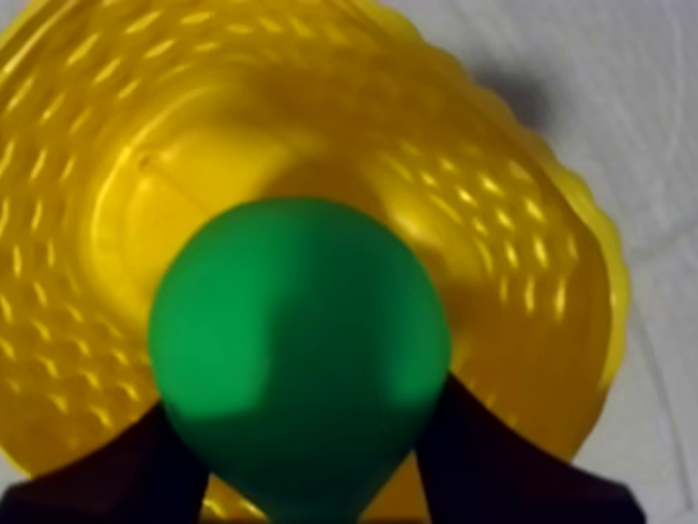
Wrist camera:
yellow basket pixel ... (35, 209)
